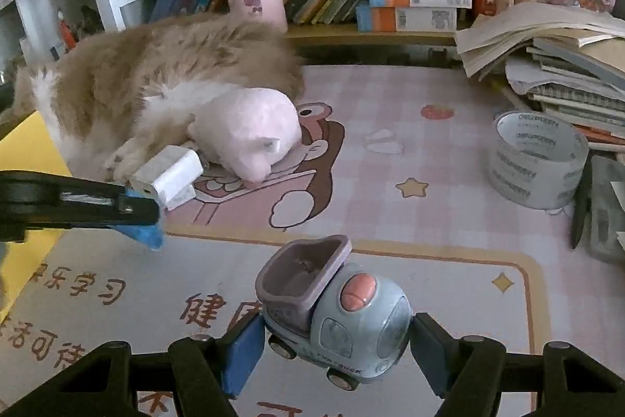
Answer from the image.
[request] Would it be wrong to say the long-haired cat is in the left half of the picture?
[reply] No.
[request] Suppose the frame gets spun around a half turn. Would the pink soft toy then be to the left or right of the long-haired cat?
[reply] Left.
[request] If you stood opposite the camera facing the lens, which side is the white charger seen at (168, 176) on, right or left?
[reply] Right.
